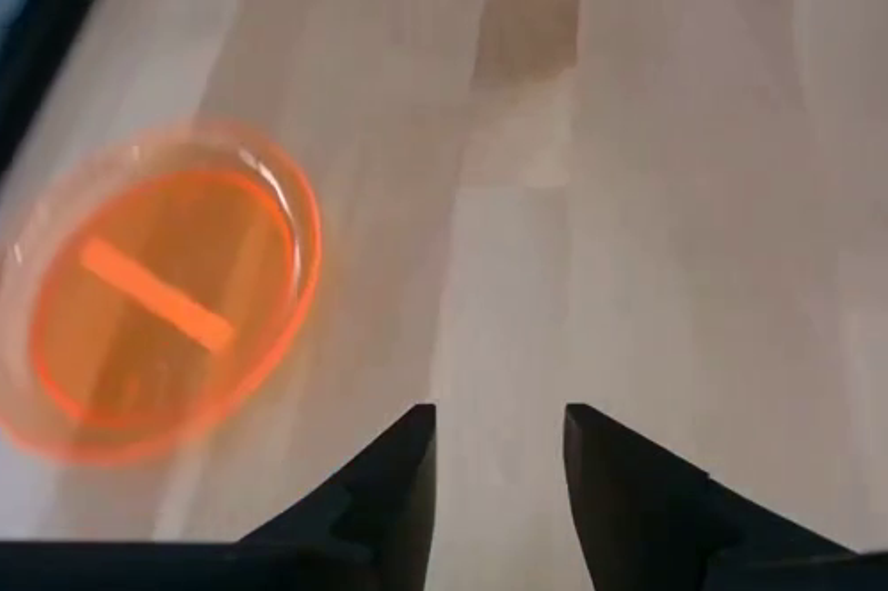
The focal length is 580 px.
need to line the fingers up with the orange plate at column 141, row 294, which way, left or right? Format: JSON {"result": "left"}
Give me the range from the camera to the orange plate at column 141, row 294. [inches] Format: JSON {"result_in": 10.1}
